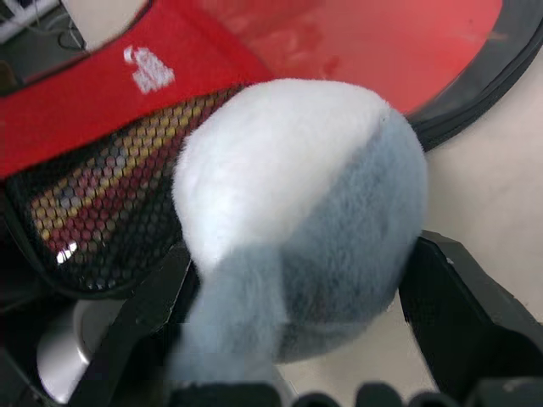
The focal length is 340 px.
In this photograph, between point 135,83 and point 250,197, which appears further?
point 135,83

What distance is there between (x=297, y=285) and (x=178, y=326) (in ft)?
0.08

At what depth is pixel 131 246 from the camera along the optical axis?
137mm

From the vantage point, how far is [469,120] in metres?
0.14

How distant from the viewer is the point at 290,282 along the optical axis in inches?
2.44

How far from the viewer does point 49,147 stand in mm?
148

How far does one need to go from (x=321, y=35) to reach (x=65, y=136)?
13.0 centimetres

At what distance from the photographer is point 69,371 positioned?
0.743 ft

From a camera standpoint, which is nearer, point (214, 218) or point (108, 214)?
point (214, 218)

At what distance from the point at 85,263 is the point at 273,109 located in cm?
10.8

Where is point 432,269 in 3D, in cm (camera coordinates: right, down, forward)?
(3.7, 1.5, 7.5)

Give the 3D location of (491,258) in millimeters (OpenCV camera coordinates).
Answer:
(88, 22, 129)

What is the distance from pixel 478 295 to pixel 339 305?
0.087 feet

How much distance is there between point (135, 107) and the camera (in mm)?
151

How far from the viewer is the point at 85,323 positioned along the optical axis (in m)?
0.24

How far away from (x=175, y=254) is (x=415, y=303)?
0.192 feet

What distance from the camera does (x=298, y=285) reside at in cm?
6.3

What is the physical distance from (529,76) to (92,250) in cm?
21.0

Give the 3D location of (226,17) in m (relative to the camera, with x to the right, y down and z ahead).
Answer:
(-0.021, -0.100, 0.177)

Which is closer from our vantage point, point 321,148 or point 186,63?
point 321,148

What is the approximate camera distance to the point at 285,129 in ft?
0.23
